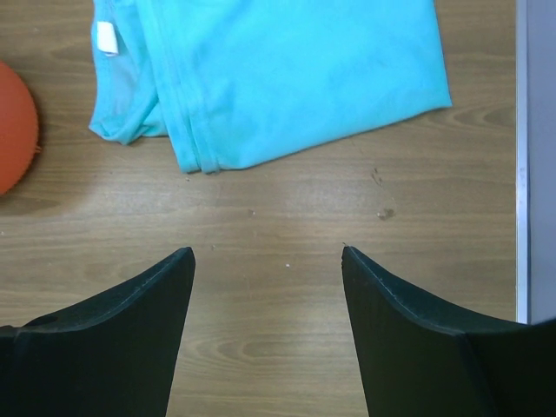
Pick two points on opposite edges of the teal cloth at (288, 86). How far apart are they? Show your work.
True span: about 32.3 cm
Edge pixels: (98, 86), (447, 86)
Span in pixels = 447 - 98 = 349 px
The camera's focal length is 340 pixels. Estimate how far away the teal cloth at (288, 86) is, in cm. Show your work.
Depth = focal length * true span / span in pixels = 340 * 32.3 / 349 = 31.5 cm
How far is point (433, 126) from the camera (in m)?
0.315
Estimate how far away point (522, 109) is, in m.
0.314
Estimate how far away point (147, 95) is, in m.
0.306
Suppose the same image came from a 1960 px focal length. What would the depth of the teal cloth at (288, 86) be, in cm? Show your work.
Depth = focal length * true span / span in pixels = 1960 * 32.3 / 349 = 181.4 cm
